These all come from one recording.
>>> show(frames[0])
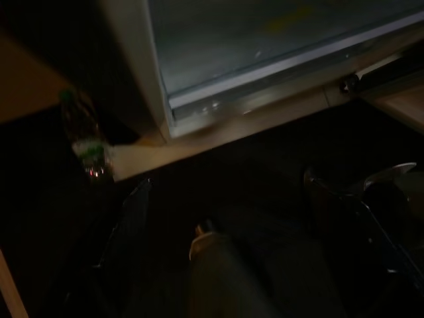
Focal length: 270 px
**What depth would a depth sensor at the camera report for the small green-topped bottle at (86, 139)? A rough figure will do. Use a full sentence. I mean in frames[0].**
In camera coordinates, the small green-topped bottle at (86, 139) has a depth of 57 centimetres.

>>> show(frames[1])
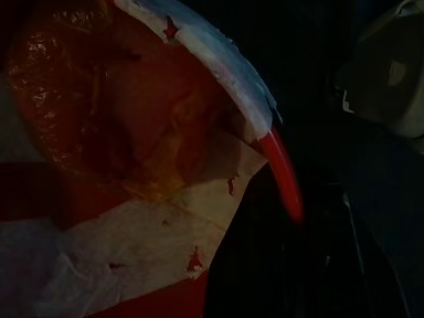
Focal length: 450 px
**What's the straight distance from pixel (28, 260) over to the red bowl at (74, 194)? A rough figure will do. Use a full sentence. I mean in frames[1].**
Between pixel (28, 260) and the red bowl at (74, 194), the distance is 3 centimetres.

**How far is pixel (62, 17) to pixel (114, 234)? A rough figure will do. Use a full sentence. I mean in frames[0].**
The actual distance between pixel (62, 17) and pixel (114, 234) is close to 6 centimetres.

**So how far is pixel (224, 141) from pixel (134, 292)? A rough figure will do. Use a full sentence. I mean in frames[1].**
The distance from pixel (224, 141) to pixel (134, 292) is 6 centimetres.

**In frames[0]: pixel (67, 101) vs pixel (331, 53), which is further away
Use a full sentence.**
Checking pixel (67, 101) against pixel (331, 53), the farther from the camera turns out to be pixel (67, 101).

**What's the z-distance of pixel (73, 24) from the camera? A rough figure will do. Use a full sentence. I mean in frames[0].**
The estimated depth of pixel (73, 24) from the camera is 7 centimetres.

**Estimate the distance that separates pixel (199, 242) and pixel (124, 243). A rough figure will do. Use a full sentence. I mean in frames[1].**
The actual distance between pixel (199, 242) and pixel (124, 243) is close to 3 centimetres.

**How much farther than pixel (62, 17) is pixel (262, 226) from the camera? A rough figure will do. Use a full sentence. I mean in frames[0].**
Behind pixel (62, 17), at a greater camera distance, sits pixel (262, 226), by 60 centimetres.

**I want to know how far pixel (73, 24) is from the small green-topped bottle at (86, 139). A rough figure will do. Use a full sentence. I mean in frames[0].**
Pixel (73, 24) and the small green-topped bottle at (86, 139) are 55 centimetres apart.

